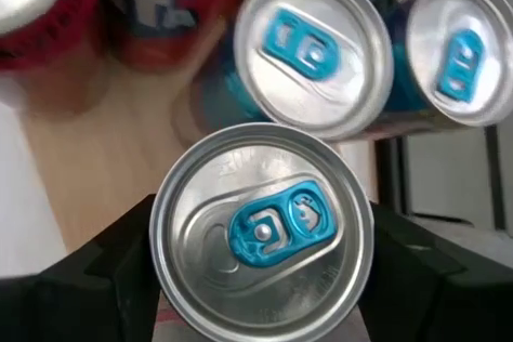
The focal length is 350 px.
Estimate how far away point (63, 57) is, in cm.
11.7
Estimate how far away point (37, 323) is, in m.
0.036
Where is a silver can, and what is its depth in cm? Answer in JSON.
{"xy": [311, 42], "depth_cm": 10.7}
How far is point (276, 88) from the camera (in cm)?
10.6
